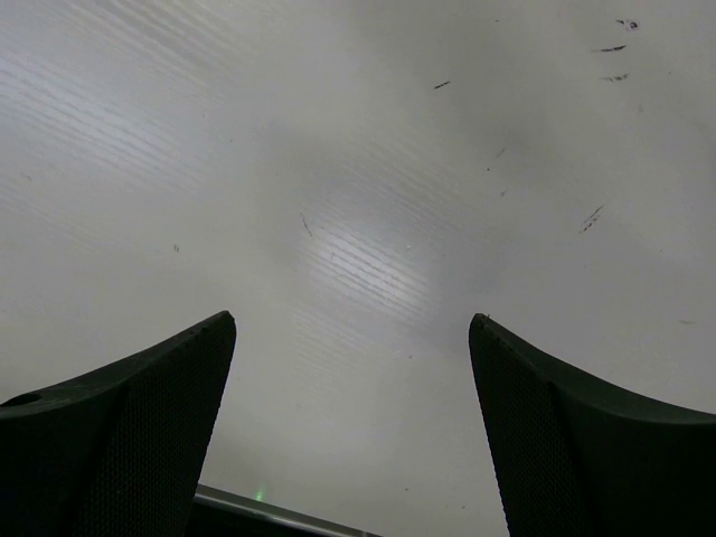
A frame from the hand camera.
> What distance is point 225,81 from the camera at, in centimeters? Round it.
Roughly 20 centimeters.
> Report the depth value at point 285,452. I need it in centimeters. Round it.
It's roughly 34 centimeters from the lens.
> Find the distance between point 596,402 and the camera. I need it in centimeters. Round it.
The depth is 8 centimeters.
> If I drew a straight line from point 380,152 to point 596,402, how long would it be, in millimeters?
The distance is about 167 millimeters.
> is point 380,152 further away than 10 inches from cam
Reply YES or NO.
NO
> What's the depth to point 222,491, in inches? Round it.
About 14 inches from the camera.
